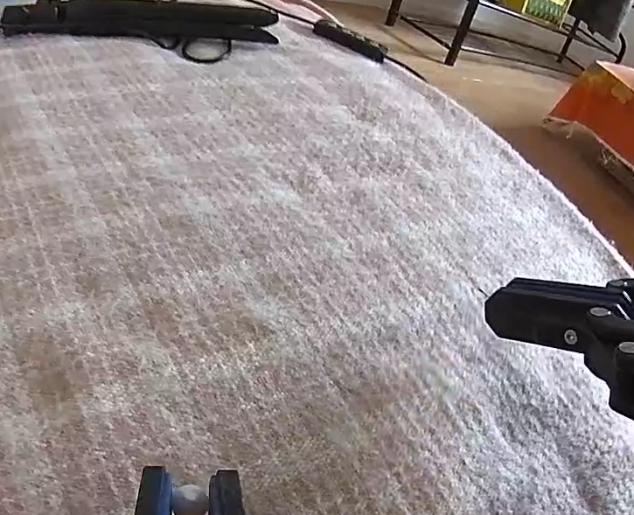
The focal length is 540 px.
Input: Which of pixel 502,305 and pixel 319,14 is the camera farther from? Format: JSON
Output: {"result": "pixel 319,14"}
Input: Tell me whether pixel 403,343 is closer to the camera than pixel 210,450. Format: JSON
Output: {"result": false}
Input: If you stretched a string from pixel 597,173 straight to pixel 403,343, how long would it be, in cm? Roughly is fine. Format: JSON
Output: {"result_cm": 155}
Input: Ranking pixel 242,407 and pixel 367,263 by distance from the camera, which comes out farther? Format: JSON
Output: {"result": "pixel 367,263"}
